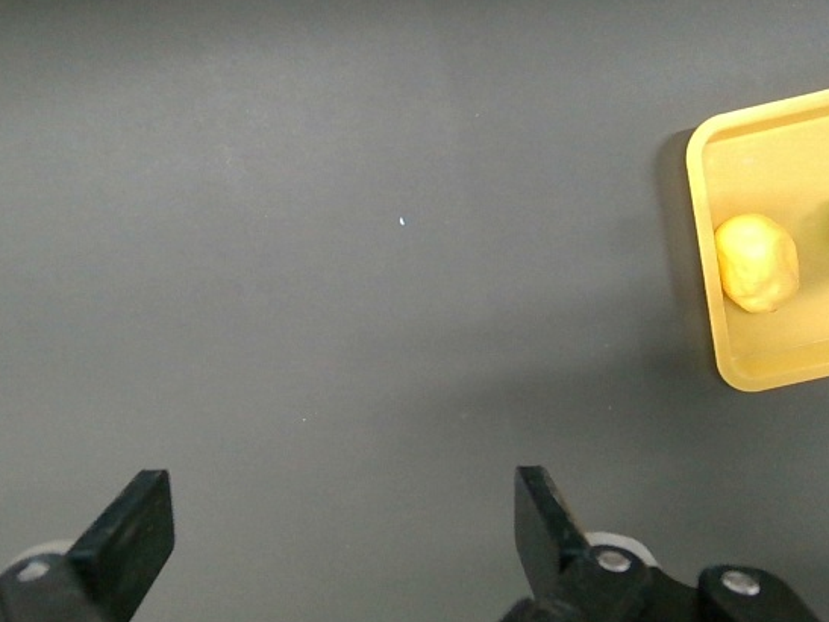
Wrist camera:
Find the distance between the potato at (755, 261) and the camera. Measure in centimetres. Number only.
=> 51.4
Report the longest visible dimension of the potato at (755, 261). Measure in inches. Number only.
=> 3.6
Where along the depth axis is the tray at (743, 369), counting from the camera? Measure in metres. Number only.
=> 0.553
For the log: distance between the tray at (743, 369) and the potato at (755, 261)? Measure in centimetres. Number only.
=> 10.8
